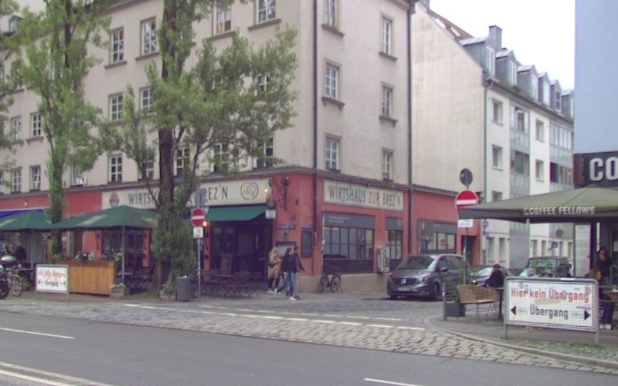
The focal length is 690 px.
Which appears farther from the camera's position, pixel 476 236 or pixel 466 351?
pixel 476 236

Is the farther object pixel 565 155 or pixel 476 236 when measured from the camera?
pixel 565 155

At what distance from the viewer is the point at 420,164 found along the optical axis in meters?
44.3

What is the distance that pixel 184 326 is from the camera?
14.3 metres

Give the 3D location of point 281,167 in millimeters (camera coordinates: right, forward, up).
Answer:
(-1119, 27256, 970)

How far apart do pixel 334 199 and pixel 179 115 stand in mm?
10430

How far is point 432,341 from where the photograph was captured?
11945 mm

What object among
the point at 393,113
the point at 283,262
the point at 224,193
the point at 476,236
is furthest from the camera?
the point at 476,236

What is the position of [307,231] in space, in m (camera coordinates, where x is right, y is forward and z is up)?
(-0.08, 27.04, -1.47)

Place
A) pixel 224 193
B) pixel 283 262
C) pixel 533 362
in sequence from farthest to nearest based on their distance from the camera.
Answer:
1. pixel 224 193
2. pixel 283 262
3. pixel 533 362

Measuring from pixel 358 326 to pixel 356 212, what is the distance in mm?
16281

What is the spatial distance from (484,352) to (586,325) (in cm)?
178

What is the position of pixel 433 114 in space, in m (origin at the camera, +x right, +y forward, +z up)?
(7.54, 44.04, 4.64)

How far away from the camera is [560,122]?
55252 millimetres

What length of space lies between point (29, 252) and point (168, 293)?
19958 millimetres

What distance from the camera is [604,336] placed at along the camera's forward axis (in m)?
12.9

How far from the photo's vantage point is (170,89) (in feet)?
62.9

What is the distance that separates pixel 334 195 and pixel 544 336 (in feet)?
54.1

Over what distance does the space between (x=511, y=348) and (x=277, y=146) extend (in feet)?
56.8

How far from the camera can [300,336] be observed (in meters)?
12.9

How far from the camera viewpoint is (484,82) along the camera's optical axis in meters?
42.8

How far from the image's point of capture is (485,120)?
4281 centimetres

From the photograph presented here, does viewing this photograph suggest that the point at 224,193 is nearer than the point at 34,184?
Yes
